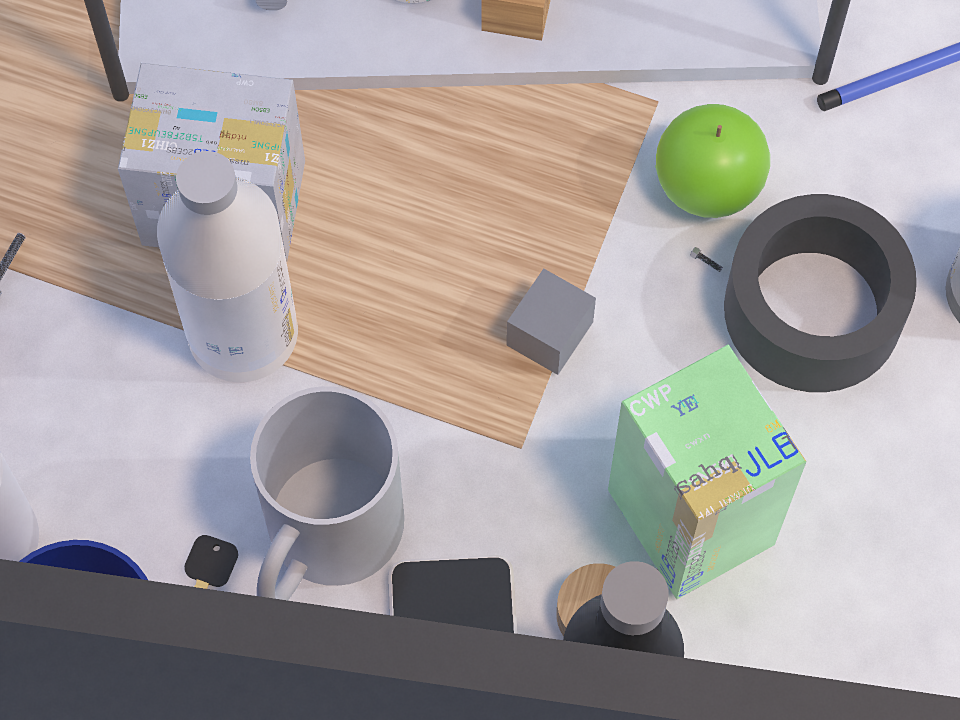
How far off is the bolt near x=705, y=259 from whoever took this picture? (in metres) Return JSON.
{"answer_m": 1.33}
Compute the norm of the vector from pixel x=194, y=256 to the mug near x=326, y=478. (in metres) Return JSON.
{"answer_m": 0.17}
Could you estimate how far pixel x=307, y=579 is from the camera? (in metres) Return JSON.
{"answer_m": 1.25}
Let me know the depth of the box near x=214, y=123. (in metres) Return JSON.
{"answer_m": 1.26}
I need to know: is the key near x=210, y=561 over 2.2 m from the camera? Return JSON.
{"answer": false}
I want to know how far the mug near x=326, y=478 is from the camera. (in metres) Return JSON.
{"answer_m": 1.27}
